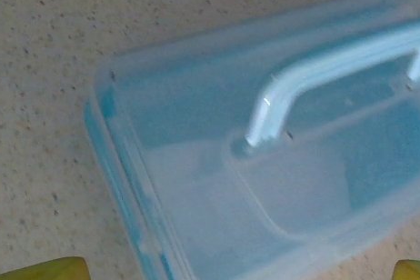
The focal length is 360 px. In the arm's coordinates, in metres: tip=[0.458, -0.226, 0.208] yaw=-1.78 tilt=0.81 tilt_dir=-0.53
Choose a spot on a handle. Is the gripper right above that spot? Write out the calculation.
Handle: at (343, 67)
Going straight down, the gripper lands at: (162, 261)
Error right in the picture ≈ 0.060 m
Error up in the picture ≈ 0.088 m
Picture right, in the arm's axes = (cos(yaw), sin(yaw)) = (cos(-1.78), sin(-1.78)) = (-0.208, -0.978)
Picture up, in the arm's axes = (-sin(yaw), cos(yaw)) = (0.978, -0.208)
Move = error right × picture right + error up × picture up = 0.060 × (-0.208, -0.978) + 0.088 × (0.978, -0.208) = (0.074, -0.077) m
Target = tip + move = (0.458, -0.226) + (0.074, -0.077) = (0.532, -0.303) m
Distance to move = √(0.074² + (-0.077)²) = 0.107 m
Lined up (within 0.02 m)? 0.107 ≥ 0.02, so no
